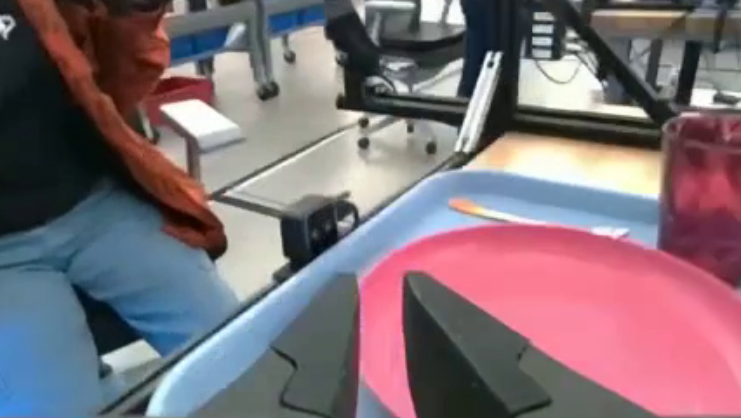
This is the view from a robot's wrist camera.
the cup at pixel x=733, y=155 offset from the jaw tips along pointing direction: 27.4 cm.
the cup at pixel x=733, y=155 left/right of gripper: Right.
